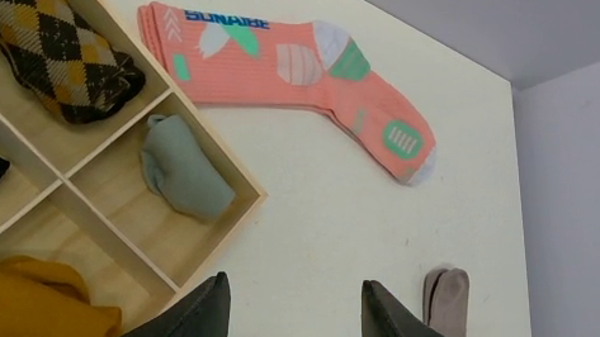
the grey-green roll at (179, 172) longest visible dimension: 8 cm
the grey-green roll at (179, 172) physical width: 5 cm
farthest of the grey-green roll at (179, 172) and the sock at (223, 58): the sock
